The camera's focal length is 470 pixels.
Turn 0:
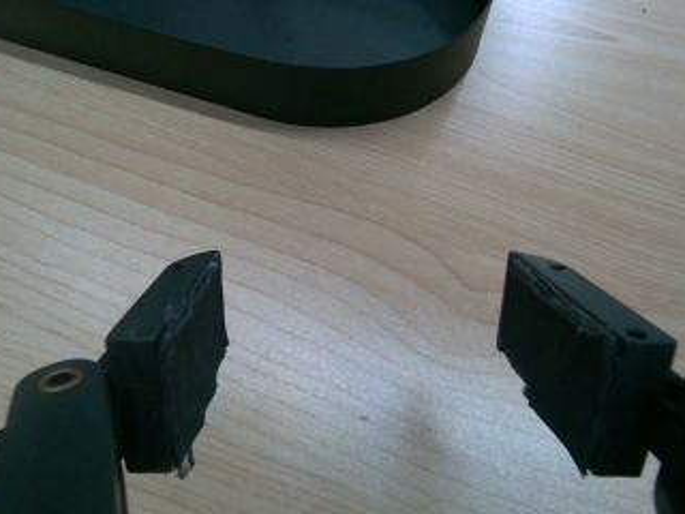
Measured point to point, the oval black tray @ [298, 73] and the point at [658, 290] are 14.8 centimeters apart.
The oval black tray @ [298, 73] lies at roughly 17.0 centimeters from the camera.
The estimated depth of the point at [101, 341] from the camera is 14.4 centimeters.
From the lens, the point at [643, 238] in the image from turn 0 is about 17.5 centimeters away.
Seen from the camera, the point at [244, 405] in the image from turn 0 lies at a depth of 13.7 centimeters.
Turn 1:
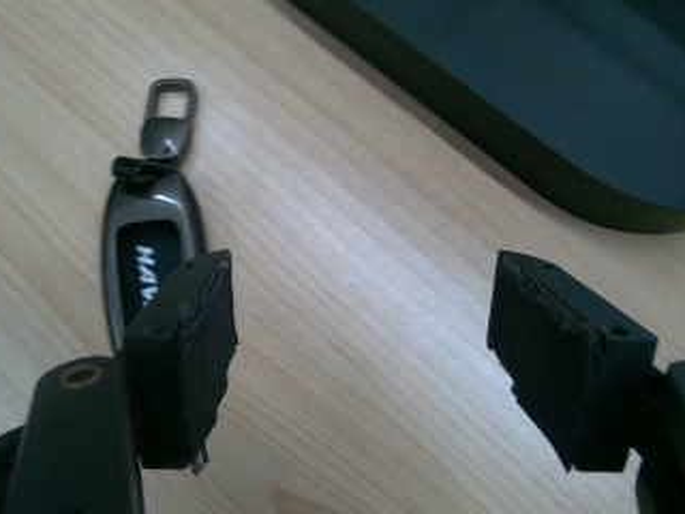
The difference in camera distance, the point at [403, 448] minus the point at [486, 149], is -3.1 centimeters.
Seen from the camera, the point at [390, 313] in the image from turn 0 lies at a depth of 15.4 centimeters.
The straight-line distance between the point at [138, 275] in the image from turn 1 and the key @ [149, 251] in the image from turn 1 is 1.0 centimeters.
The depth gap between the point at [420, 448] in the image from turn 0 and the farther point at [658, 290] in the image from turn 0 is 3.1 centimeters.
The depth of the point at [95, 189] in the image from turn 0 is 17.2 centimeters.
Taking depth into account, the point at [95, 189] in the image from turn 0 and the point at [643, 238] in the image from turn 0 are 20.5 centimeters apart.
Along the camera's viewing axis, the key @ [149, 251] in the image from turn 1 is 17.6 centimeters out.
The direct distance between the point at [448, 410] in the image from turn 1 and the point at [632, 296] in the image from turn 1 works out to 9.4 centimeters.
